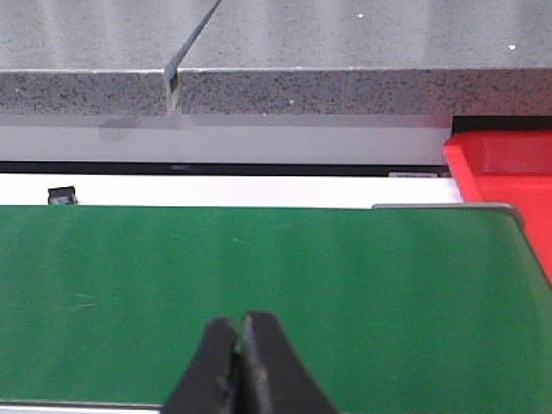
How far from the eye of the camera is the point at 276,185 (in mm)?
552

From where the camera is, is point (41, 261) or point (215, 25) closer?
point (41, 261)

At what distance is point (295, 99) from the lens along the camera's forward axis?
0.523 m

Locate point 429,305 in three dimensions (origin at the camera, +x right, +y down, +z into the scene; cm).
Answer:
(6.7, 4.3, 30.3)

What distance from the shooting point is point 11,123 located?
55.8 centimetres

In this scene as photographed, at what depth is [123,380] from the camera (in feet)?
0.868

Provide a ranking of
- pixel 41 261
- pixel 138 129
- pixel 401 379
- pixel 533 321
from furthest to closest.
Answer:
pixel 138 129 → pixel 41 261 → pixel 533 321 → pixel 401 379

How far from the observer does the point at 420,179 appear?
0.554 m

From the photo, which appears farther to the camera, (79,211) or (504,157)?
(504,157)

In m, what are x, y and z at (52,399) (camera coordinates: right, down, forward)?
(-0.086, 0.074, 0.257)

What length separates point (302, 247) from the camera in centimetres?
34.3

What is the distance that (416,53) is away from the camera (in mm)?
533

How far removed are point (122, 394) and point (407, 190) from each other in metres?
0.335

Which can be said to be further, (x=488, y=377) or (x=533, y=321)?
(x=533, y=321)

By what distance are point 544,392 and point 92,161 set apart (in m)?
0.426

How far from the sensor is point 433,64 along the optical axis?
1.668ft

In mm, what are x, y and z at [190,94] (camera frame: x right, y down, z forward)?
(-68, -89, 527)

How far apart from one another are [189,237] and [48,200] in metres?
0.207

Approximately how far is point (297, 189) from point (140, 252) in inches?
8.79

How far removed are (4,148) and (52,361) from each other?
354mm

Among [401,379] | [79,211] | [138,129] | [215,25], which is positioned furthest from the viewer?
[215,25]

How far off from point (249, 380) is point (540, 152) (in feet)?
1.635

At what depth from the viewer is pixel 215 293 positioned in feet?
1.022
